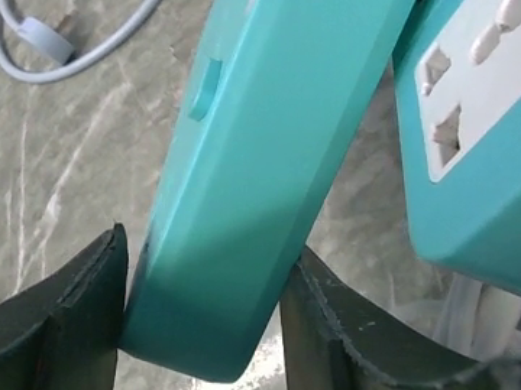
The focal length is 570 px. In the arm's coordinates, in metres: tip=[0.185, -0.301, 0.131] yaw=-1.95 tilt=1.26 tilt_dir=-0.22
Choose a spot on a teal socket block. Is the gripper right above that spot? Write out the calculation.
Teal socket block: pixel (313, 3)
Where the gripper would land: (207, 247)
Gap right in the picture ≈ 0.044 m
Gap up in the picture ≈ 0.036 m
Picture right, in the arm's axes = (cos(yaw), sin(yaw)) = (cos(-1.95), sin(-1.95)) = (-0.370, -0.929)
Picture up, in the arm's axes = (-sin(yaw), cos(yaw)) = (0.929, -0.370)
Move = gap right × picture right + gap up × picture up = 0.044 × (-0.370, -0.929) + 0.036 × (0.929, -0.370) = (0.017, -0.054) m
Goal = tip + move = (0.185, -0.301) + (0.017, -0.054) = (0.202, -0.355) m
Length of the move = √(0.017² + (-0.054)²) = 0.057 m
Lined up (within 0.02 m)? 0.057 ≥ 0.02, so no
